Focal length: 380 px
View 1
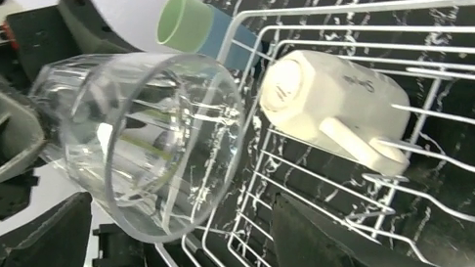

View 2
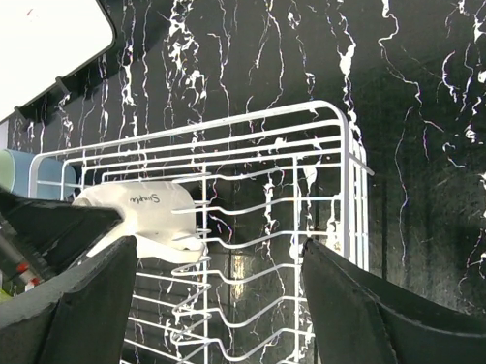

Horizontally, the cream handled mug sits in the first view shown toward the right.
